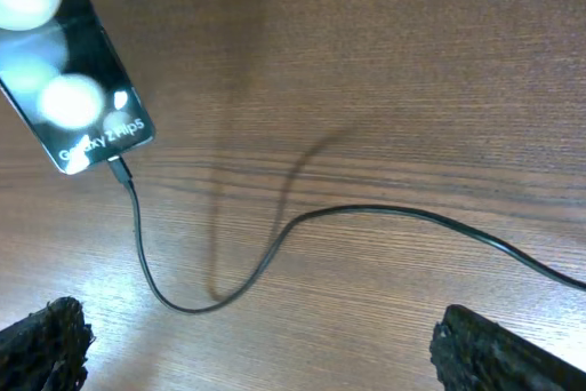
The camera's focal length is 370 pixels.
[request] how far to strafe and how far to raise or lower to aim at the phone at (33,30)
Measure in millimeters. Count right and down as positive.
[reply] [-132, -64]
[request] If we only count the gripper's forward direction, how far is the phone from the fingertips, in millimeters?
[reply] 152
